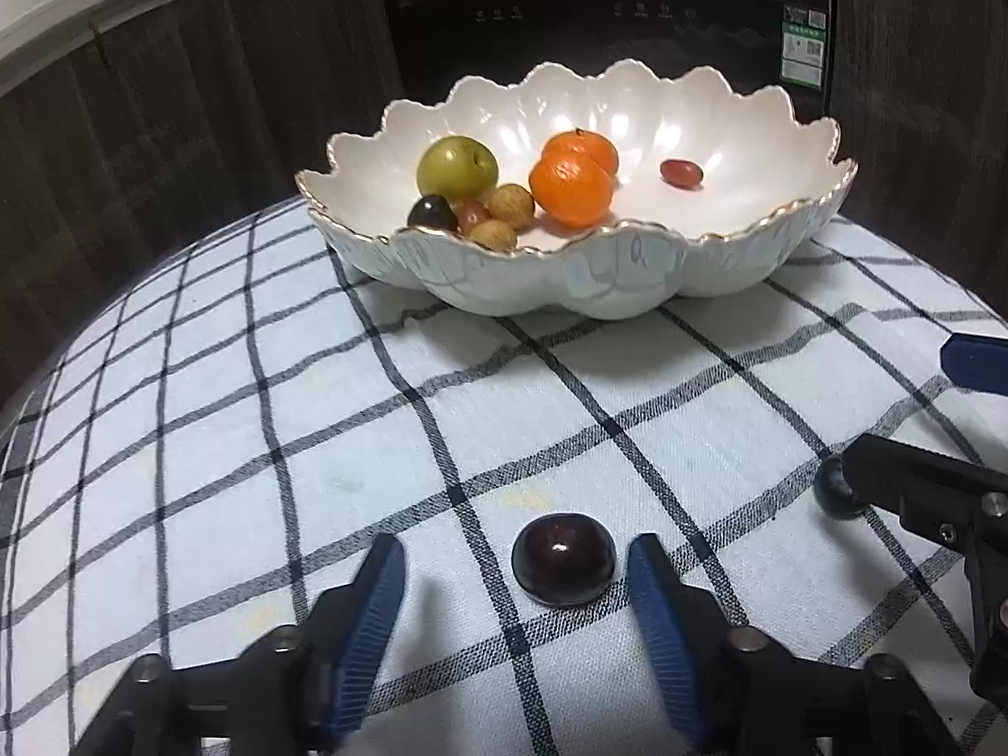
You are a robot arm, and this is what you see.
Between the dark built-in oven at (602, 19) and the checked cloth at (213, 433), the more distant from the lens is the dark built-in oven.
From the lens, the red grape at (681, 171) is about 26.8 centimeters away.
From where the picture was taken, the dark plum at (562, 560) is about 12.4 centimeters away.
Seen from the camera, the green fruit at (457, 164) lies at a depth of 25.3 centimeters.
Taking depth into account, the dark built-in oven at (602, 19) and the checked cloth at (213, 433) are 55.5 centimeters apart.
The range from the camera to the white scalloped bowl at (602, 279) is 15.3 centimeters.
